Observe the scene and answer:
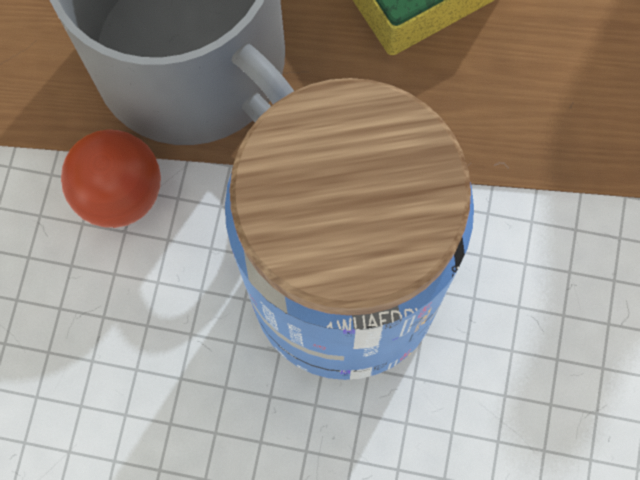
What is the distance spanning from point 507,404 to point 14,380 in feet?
0.706

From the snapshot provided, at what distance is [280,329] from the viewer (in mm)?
387

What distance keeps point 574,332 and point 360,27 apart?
0.173 metres

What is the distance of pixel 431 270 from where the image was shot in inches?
12.80

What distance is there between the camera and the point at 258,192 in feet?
1.088

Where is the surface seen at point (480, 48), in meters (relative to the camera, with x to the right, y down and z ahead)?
(0.076, -0.090, 0.503)

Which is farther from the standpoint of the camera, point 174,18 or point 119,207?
point 174,18

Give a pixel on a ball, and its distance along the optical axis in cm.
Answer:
(110,178), 44.5 cm

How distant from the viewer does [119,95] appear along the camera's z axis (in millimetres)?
450

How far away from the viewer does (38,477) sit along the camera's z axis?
456 millimetres

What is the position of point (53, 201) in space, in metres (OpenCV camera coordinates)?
(-0.122, -0.018, 0.488)

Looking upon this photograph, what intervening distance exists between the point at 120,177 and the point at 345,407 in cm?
13.8

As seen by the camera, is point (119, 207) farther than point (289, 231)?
Yes

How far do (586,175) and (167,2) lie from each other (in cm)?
21.2

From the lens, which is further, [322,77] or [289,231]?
[322,77]

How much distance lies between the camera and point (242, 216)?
33.0 centimetres

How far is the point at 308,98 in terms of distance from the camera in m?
0.340

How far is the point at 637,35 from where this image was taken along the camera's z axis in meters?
0.504
